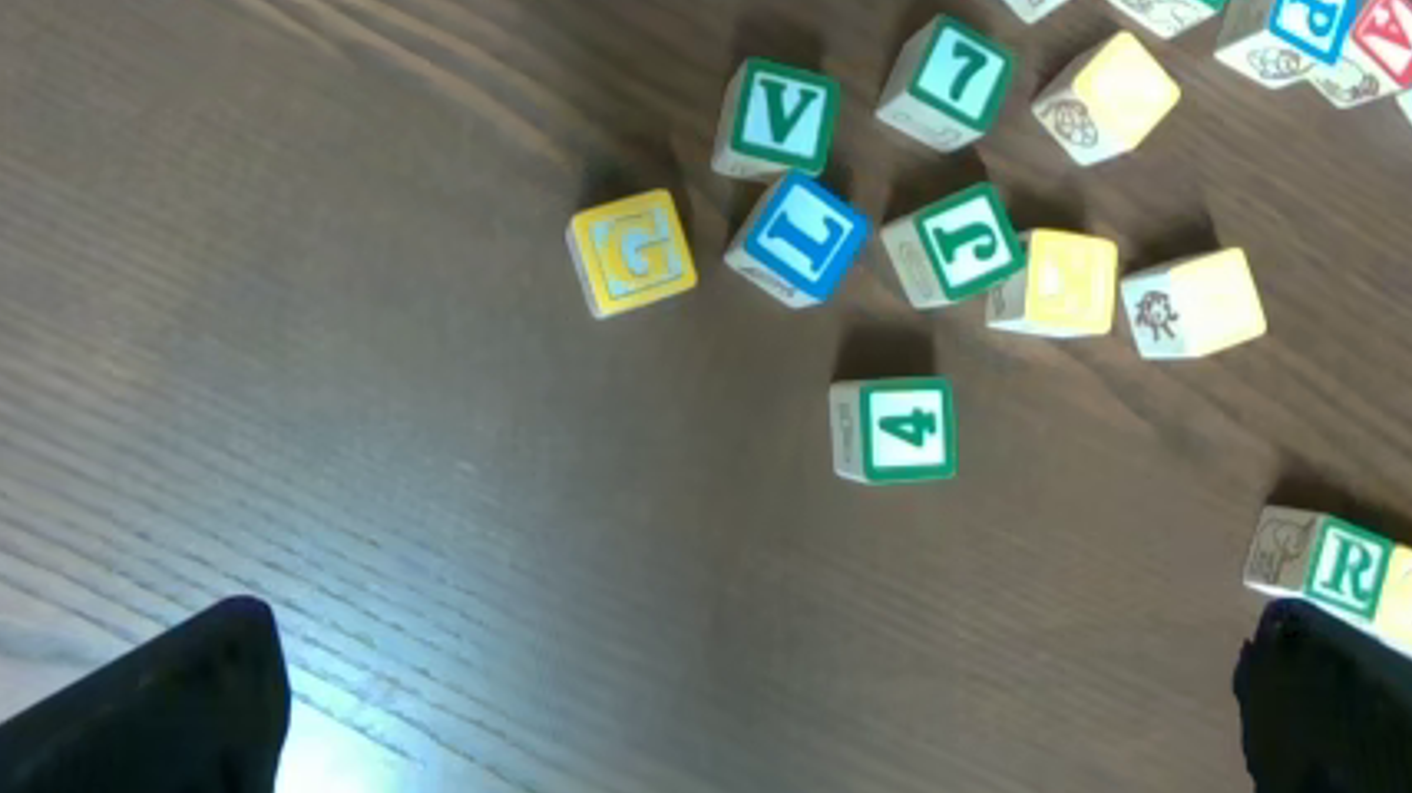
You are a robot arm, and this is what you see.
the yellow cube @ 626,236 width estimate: 3.2 centimetres
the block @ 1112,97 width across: 4.0 centimetres
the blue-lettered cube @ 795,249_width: 3.4 centimetres
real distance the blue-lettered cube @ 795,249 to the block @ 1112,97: 12.0 centimetres
